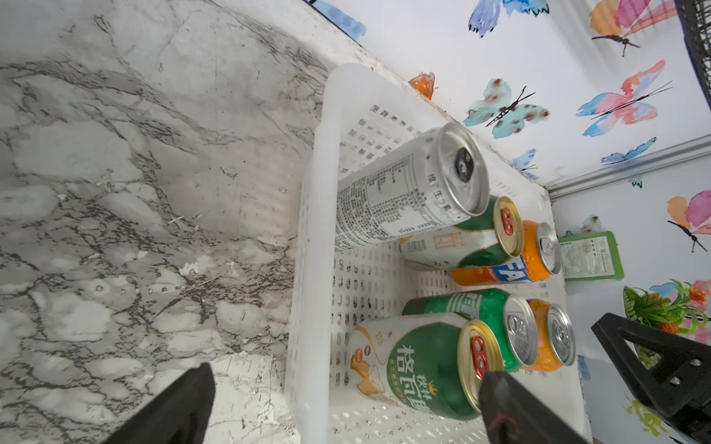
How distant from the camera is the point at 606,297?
1.687 ft

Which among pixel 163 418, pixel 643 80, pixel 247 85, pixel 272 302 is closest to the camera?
pixel 163 418

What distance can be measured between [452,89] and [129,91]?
0.43 metres

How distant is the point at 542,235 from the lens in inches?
12.18

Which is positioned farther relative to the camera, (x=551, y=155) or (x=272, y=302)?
(x=551, y=155)

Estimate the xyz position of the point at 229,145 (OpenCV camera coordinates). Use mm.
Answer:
(-106, -60, 238)

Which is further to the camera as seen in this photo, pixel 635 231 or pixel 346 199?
pixel 635 231

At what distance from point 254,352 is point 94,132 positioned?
178mm

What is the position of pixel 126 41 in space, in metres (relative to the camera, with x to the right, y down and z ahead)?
(-0.168, -0.124, 0.205)

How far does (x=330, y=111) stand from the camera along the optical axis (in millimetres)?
177

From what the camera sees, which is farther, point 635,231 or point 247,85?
point 635,231

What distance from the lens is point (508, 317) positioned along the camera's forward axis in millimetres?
238

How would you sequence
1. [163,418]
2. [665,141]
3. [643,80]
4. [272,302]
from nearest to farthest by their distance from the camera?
[163,418], [272,302], [643,80], [665,141]

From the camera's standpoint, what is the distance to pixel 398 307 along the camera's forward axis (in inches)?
12.59

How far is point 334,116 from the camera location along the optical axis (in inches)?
7.03

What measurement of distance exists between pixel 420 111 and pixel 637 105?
1.663ft

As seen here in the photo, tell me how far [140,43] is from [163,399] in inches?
9.56

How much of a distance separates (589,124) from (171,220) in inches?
26.52

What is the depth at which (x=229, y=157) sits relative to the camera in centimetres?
23.6

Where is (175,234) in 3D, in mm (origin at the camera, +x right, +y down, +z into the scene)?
(-127, 8, 199)

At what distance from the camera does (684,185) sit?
1.984 ft

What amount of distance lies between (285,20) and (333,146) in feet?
0.71

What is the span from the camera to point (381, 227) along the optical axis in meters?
0.20
